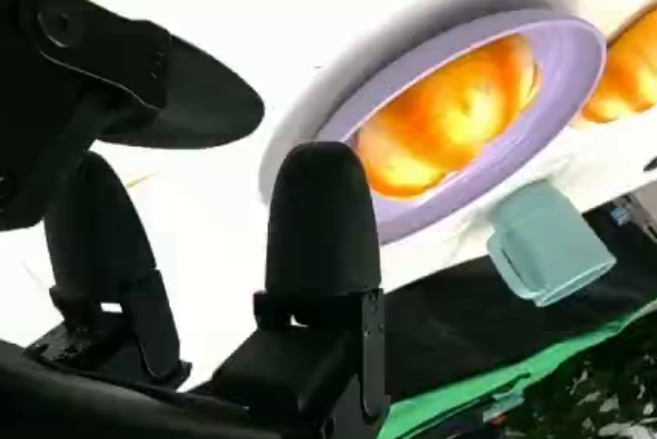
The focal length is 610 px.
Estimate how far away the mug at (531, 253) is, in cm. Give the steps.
Physical span ≈ 8.6 cm
Edge pixels: (502, 277), (580, 215)
Span in the image = √((580 - 502)² + (277 - 215)²) = 100 px
Depth = focal length × physical span / span in the image = 610 × 8.6 / 100 = 52.5 cm
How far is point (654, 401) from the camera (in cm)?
357.0
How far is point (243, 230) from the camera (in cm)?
36.1
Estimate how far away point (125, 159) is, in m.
0.253
